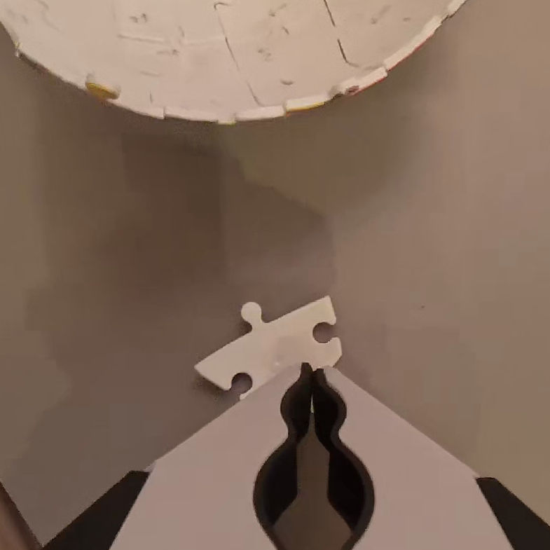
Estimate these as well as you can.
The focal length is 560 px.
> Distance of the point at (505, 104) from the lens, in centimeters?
16.5 centimeters
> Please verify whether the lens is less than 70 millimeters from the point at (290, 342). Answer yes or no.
no
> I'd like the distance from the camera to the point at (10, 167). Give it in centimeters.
18.0 centimeters
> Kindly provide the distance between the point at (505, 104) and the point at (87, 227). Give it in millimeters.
120 millimeters
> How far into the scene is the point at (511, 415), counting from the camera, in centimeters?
14.4 centimeters
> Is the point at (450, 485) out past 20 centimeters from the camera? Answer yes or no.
no
